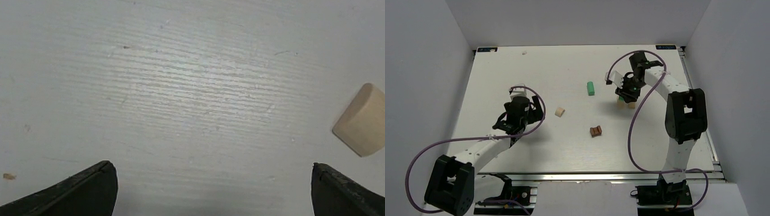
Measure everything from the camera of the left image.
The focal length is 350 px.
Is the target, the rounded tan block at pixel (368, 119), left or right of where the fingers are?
Right.

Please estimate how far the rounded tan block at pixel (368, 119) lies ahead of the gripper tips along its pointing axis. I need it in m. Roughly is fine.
~0.07 m.

